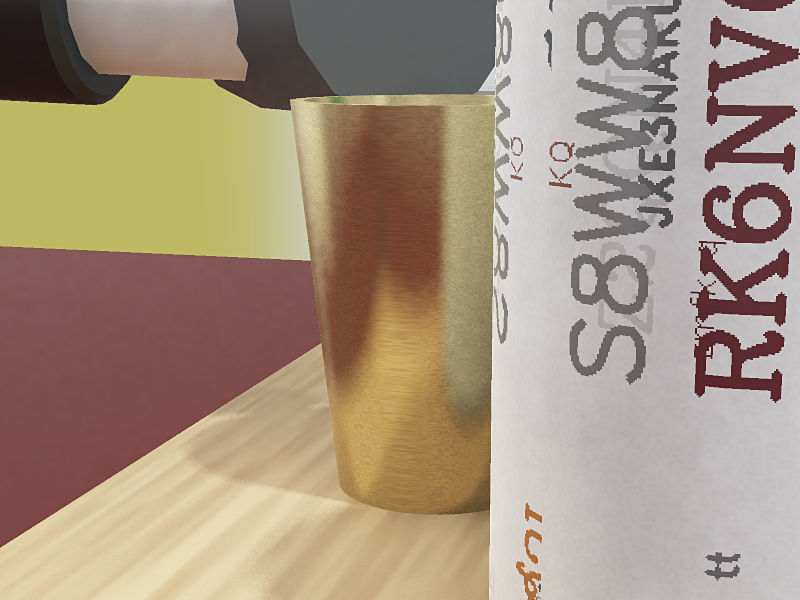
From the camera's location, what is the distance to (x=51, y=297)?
14.798 ft

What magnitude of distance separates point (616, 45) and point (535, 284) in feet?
0.123

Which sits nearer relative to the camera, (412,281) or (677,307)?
(677,307)

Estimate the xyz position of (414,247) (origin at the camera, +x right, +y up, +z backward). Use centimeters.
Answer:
(0.3, 1.1, -26.8)

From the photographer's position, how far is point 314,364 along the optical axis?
0.423m

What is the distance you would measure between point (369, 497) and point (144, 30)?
0.472 feet

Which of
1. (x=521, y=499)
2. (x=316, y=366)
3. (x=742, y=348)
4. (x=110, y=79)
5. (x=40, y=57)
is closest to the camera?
(x=742, y=348)

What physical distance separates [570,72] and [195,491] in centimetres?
16.4

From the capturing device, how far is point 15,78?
0.355 meters

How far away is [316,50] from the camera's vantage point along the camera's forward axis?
311 millimetres

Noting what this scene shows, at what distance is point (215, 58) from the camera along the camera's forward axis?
0.346 meters

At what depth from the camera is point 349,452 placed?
29.3cm

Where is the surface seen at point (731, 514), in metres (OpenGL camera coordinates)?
(0.045, -0.029, -0.173)

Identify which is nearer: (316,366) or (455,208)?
(455,208)

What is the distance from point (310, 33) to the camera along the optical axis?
310 mm

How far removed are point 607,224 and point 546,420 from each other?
0.106 ft

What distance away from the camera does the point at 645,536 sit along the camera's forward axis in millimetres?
178
